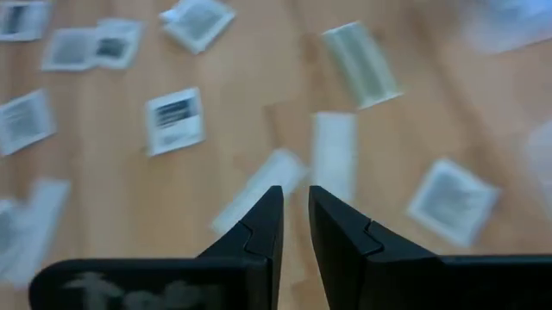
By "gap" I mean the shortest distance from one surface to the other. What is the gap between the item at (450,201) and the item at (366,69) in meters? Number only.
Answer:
0.066
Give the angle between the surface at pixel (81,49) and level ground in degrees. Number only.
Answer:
1
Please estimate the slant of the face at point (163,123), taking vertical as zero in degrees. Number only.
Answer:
89
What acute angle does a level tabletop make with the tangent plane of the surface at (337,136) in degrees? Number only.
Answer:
0
